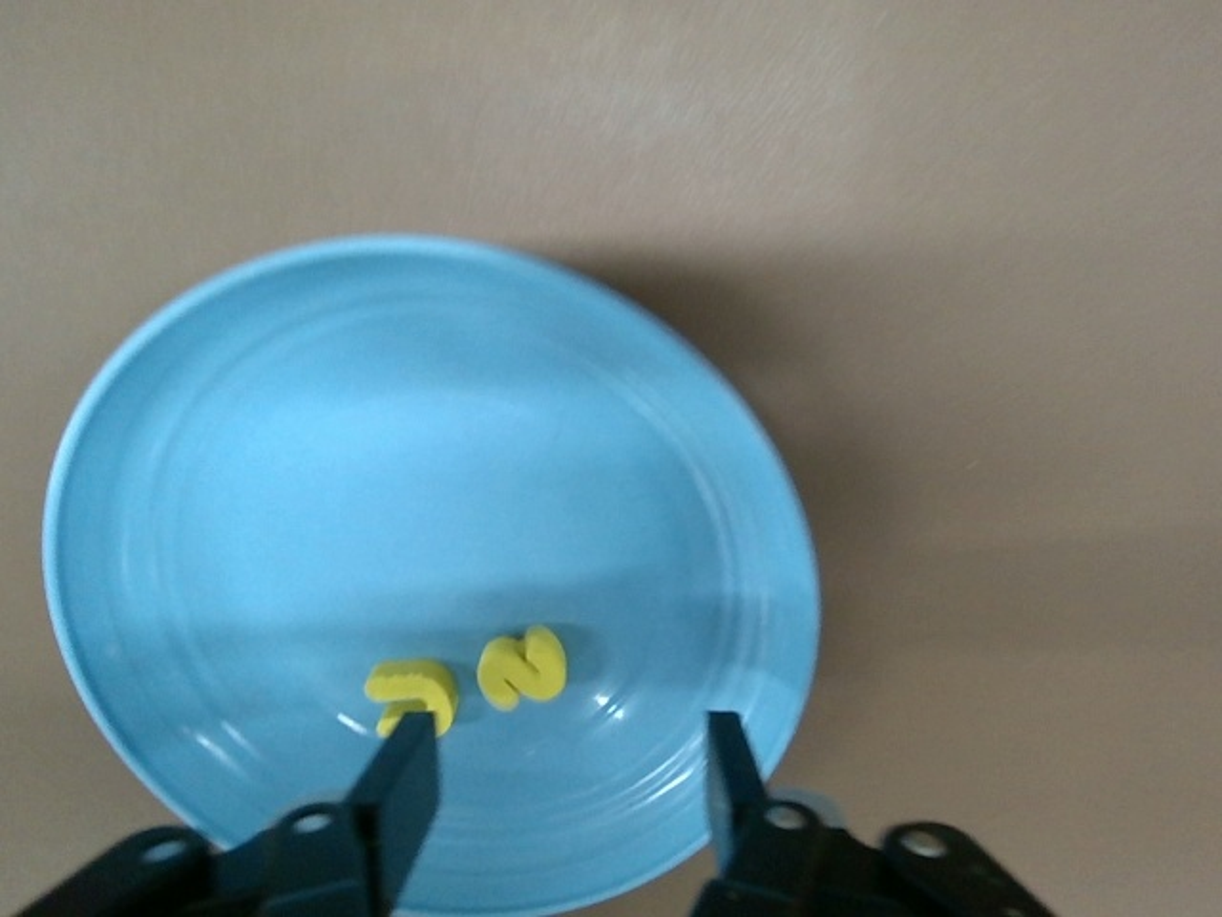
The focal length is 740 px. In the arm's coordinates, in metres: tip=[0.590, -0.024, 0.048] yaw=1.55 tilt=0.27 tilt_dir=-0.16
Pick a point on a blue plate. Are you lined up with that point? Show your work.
Blue plate: at (384, 440)
Spot straight below the gripper: (585, 637)
Offset right in the picture ≈ -0.049 m
Offset up in the picture ≈ 0.057 m
Picture right, in the arm's axes = (cos(yaw), sin(yaw)) = (cos(1.55), sin(1.55)) = (0.021, 1.000)
Picture up, in the arm's axes = (-sin(yaw), cos(yaw)) = (-1.000, 0.021)
Move = offset right * picture right + offset up * picture up = -0.049 * (0.021, 1.000) + 0.057 * (-1.000, 0.021) = (-0.058, -0.048) m
Target = tip + move = (0.590, -0.024) + (-0.058, -0.048) = (0.532, -0.072) m
Distance to move = sqrt((-0.058)^2 + (-0.048)^2) = 0.075 m
Lined up (within 0.02 m)? 0.075 >= 0.02, so no
